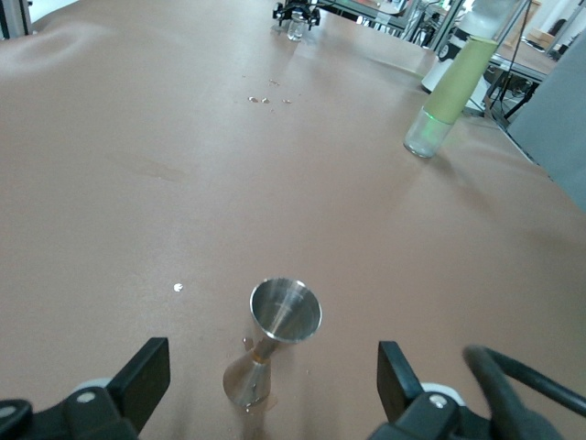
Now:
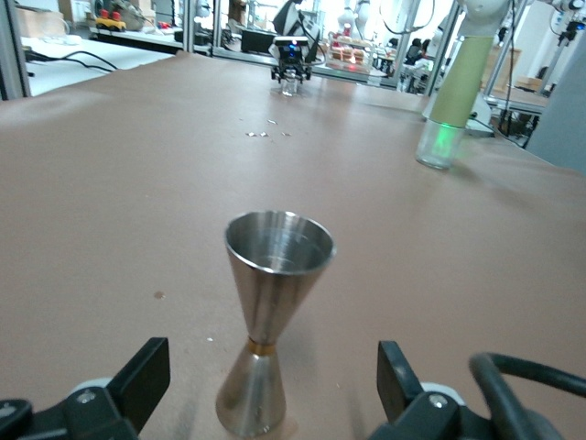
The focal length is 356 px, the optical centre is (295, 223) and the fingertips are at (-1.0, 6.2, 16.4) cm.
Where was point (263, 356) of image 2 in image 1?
[261, 363]
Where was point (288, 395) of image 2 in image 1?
[273, 377]
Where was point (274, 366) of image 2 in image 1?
[267, 366]
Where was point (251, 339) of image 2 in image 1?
[254, 350]
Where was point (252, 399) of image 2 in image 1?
[249, 384]
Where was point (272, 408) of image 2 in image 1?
[262, 389]
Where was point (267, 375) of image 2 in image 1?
[262, 372]
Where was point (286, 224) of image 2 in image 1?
[293, 286]
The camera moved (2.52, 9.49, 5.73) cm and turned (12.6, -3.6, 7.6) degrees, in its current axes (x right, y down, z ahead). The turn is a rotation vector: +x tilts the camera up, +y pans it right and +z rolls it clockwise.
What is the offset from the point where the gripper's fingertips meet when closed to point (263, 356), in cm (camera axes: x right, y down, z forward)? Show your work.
In image 1: (261, 363)
Lens distortion: small
With the camera's turn undone = (261, 363) rotated by (-12.6, 3.6, -7.6) degrees = (307, 465)
Shift in y = 465 - 356 = 109 px
Pixels from centre = 465 - 223 = 242 px
Depth = (focal length · move down - pixels from centre · move ahead) / shift = (356 · 9.49 - 242 · 5.73) / 109 = (3378.44 - 1386.66) / 109 = 1991.78 / 109 = 18.3 cm
Right of the camera = (x - centre x) · depth / focal length = (263 - 295) · 18.3 / 356 = -1.6 cm
Down from the camera = (y - centre y) · depth / focal length = (356 - 223) · 18.3 / 356 = 6.8 cm
From the fingertips = (right, down, depth) - fingertips = (-1.6, 6.8, 18.3) - (-1.0, 6.2, 16.4) = (-0.6, 0.6, 1.9) cm
Between the fingers? no
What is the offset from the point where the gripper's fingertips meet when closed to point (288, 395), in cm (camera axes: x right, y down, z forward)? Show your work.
In image 1: (273, 377)
Lens distortion: small
With the camera's turn undone = (273, 377) rotated by (-12.6, 3.6, -7.6) degrees = (323, 482)
Shift in y = 482 - 395 = 87 px
Pixels from centre = 482 - 223 = 259 px
Depth = (focal length · move down - pixels from centre · move ahead) / shift = (356 · 9.49 - 259 · 5.73) / 87 = (3378.44 - 1484.07) / 87 = 1894.37 / 87 = 21.8 cm
Right of the camera = (x - centre x) · depth / focal length = (288 - 295) · 21.8 / 356 = -0.4 cm
Down from the camera = (y - centre y) · depth / focal length = (395 - 223) · 21.8 / 356 = 10.5 cm
From the fingertips = (right, down, depth) - fingertips = (-0.4, 10.5, 21.8) - (-1.0, 6.2, 16.4) = (0.6, 4.3, 5.4) cm
Between the fingers? no
